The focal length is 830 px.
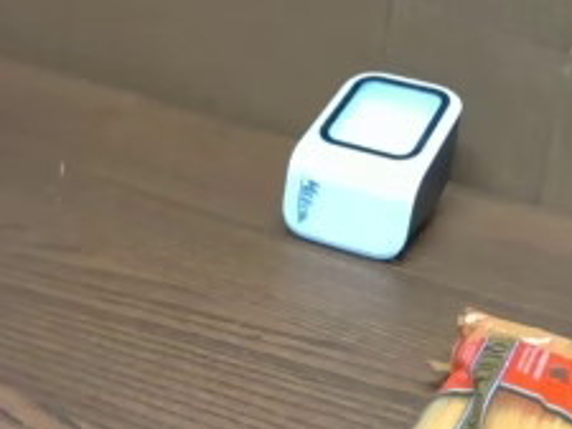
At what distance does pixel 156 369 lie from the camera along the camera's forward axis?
0.42 m

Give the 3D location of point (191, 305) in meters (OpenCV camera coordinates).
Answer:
(-0.051, 0.052, 0.481)

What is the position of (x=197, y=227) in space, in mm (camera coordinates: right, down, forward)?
(-58, 9, 571)

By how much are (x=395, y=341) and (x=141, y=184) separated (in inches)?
10.04

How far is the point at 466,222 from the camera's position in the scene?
599mm

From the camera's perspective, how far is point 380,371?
43.2cm

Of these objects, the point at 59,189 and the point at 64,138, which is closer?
the point at 59,189

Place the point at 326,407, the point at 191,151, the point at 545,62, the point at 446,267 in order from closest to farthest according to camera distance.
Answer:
the point at 326,407
the point at 446,267
the point at 545,62
the point at 191,151

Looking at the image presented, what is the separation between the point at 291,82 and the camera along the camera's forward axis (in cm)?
73.7

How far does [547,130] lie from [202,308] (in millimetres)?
307

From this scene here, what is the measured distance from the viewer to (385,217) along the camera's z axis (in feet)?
1.72

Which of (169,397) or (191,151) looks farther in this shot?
(191,151)

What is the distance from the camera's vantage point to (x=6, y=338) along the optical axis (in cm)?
44.6

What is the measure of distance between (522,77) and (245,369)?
33.0cm

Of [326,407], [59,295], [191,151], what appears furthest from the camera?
[191,151]

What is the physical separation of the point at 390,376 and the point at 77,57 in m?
0.58

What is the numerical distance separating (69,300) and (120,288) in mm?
29

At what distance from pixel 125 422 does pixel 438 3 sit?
40.4cm

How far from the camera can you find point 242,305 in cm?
48.3

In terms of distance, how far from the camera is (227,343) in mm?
448

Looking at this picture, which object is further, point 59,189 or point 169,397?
point 59,189

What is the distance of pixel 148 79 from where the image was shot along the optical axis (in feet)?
2.74

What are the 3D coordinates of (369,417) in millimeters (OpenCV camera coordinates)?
(41, 98, 397)
